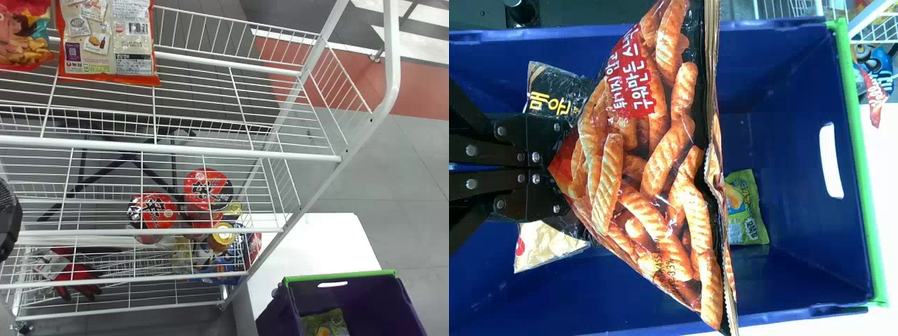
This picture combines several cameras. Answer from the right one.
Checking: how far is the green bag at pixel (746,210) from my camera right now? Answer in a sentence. The green bag at pixel (746,210) has a depth from the camera of 291 millimetres.
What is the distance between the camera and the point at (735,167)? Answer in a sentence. The z-distance from the camera to the point at (735,167) is 308 millimetres.
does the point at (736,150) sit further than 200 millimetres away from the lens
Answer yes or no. Yes.
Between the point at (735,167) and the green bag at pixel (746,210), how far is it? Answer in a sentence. The green bag at pixel (746,210) and the point at (735,167) sit about 49 millimetres from each other.
